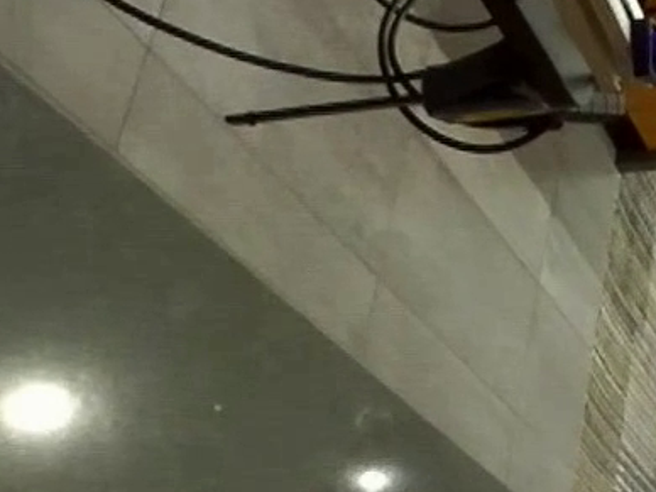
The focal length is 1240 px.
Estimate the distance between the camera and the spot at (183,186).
It's roughly 1.63 m from the lens.
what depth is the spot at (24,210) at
Roughly 0.25 m from the viewpoint.
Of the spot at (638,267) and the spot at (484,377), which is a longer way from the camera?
The spot at (638,267) is farther.
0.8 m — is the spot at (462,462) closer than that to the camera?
yes
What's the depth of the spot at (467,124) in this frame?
I'd estimate 0.69 m.
